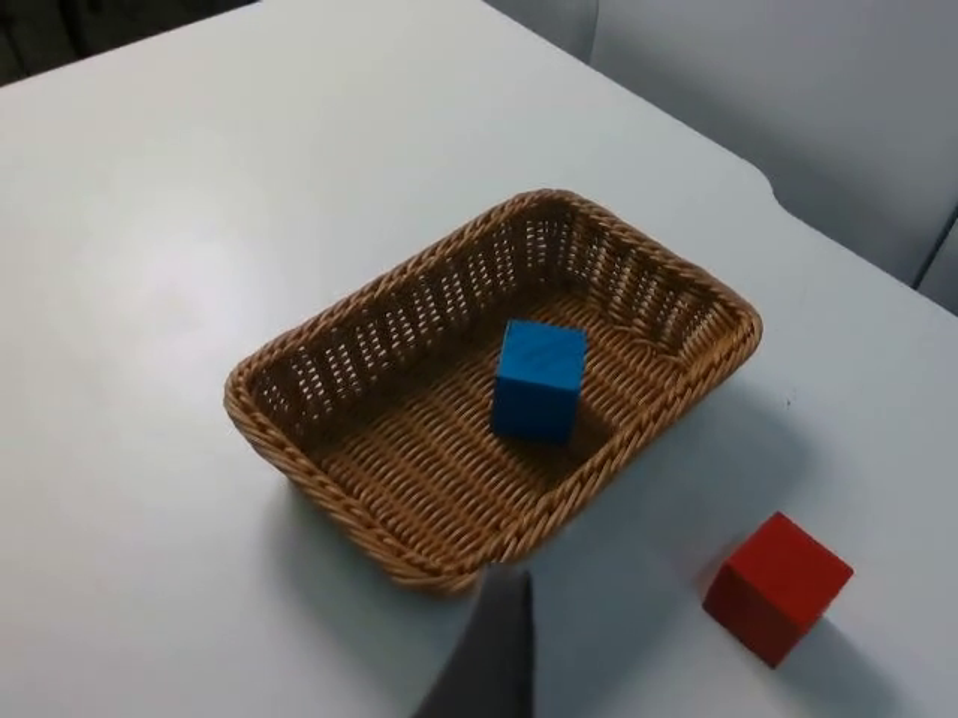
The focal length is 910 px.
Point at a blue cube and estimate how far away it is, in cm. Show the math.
Location: (541, 370)
Edges: (527, 439), (548, 324)
Size in pixels = √((548 - 527)² + (439 - 324)²) = 117 px
Physical size ≈ 7.2 cm
Distance = focal length × physical size / size in pixels = 910 × 7.2 / 117 = 56.0 cm
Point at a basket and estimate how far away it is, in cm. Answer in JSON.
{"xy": [367, 403], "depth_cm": 58.0}
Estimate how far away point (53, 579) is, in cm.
49.6
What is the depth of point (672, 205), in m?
0.748
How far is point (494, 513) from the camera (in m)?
0.532
